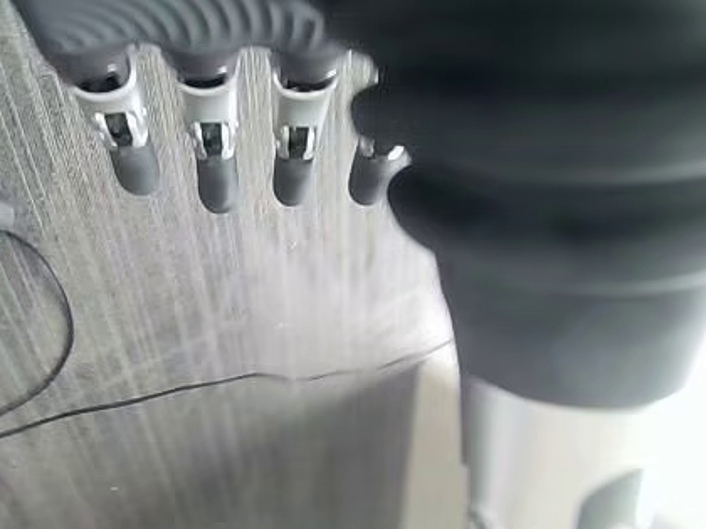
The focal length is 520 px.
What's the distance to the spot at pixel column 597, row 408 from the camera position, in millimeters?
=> 68
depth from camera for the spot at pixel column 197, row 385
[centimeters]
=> 96.1
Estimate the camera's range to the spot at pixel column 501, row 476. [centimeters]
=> 8.2
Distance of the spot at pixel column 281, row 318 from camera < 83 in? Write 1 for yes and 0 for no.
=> 1
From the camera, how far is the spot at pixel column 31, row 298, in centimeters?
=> 68.1
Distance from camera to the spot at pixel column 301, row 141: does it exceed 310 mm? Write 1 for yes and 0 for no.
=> 0
